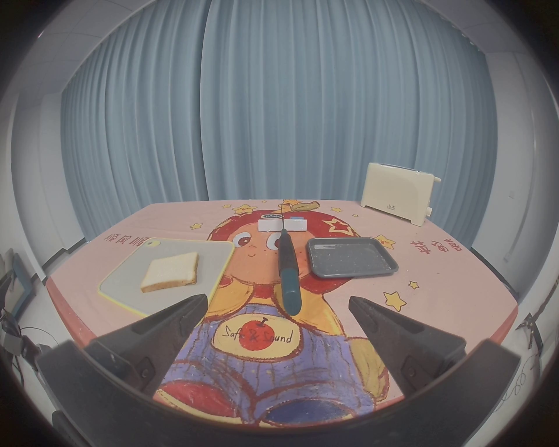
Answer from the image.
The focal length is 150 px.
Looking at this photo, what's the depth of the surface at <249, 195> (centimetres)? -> About 111 cm.
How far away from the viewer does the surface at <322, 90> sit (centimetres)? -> About 74 cm.
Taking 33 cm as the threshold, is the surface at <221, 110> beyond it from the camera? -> Yes.
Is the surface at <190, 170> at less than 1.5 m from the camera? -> Yes.
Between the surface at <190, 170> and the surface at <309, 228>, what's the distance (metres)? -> About 1.04 m.
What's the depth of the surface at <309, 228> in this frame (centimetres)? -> About 37 cm.
